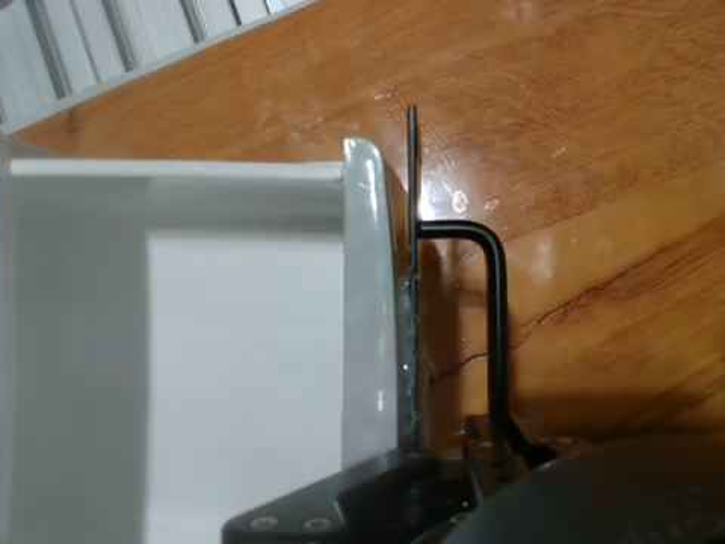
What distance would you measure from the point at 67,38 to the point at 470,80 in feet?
0.789

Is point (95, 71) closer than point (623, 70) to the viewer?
No

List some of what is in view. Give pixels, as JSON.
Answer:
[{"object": "black bar handle", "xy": [497, 333]}]

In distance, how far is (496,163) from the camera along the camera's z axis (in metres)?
0.372

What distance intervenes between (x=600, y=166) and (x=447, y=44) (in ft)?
0.352

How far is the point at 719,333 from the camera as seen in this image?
0.354 meters

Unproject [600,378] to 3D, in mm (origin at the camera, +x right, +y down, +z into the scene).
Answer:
(127, 57, 361)

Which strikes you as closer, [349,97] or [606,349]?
[606,349]

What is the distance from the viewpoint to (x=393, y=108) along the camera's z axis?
38.1 cm

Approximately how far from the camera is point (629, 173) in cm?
36.2

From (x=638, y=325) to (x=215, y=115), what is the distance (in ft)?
0.860

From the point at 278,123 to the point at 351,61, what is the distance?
5.4 cm

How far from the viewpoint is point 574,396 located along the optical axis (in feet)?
1.191

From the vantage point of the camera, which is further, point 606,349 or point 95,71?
point 95,71

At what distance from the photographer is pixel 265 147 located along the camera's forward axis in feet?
1.285

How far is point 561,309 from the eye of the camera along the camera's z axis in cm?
36.5

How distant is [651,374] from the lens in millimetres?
358

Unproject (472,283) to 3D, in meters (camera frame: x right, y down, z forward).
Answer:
(0.060, 0.006, 0.372)
